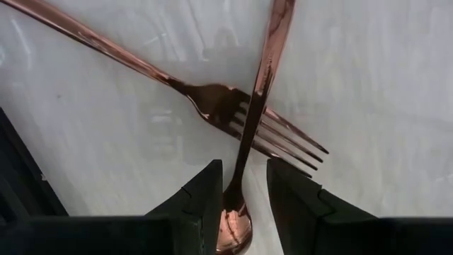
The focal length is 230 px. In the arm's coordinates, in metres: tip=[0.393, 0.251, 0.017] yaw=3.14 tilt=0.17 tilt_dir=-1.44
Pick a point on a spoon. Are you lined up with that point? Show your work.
Spoon: pixel (249, 127)
Going straight down, the gripper lands at: (248, 160)
Error right in the picture ≈ 0.001 m
Error up in the picture ≈ 0.018 m
Picture right, in the arm's axes = (cos(yaw), sin(yaw)) = (cos(3.14), sin(3.14)) = (-1.000, 0.002)
Picture up, in the arm's axes = (-sin(yaw), cos(yaw)) = (-0.002, -1.000)
Move = error right × picture right + error up × picture up = 0.001 × (-1.000, 0.002) + 0.018 × (-0.002, -1.000) = (-0.001, -0.018) m
Target = tip + move = (0.393, 0.251) + (-0.001, -0.018) = (0.392, 0.233) m
Distance to move = √((-0.001)² + (-0.018)²) = 0.018 m
Lined up (within 0.02 m)? 0.018 < 0.02, so yes
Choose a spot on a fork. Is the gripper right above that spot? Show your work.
Fork: pixel (213, 100)
Going straight down, the gripper lands at: (248, 160)
Error right in the picture ≈ -0.018 m
Error up in the picture ≈ 0.032 m
Picture right, in the arm's axes = (cos(yaw), sin(yaw)) = (cos(3.14), sin(3.14)) = (-1.000, 0.002)
Picture up, in the arm's axes = (-sin(yaw), cos(yaw)) = (-0.002, -1.000)
Move = error right × picture right + error up × picture up = -0.018 × (-1.000, 0.002) + 0.032 × (-0.002, -1.000) = (0.018, -0.032) m
Target = tip + move = (0.393, 0.251) + (0.018, -0.032) = (0.411, 0.219) m
Distance to move = √(0.018² + (-0.032)²) = 0.037 m
Lined up (within 0.02 m)? 0.037 ≥ 0.02, so no
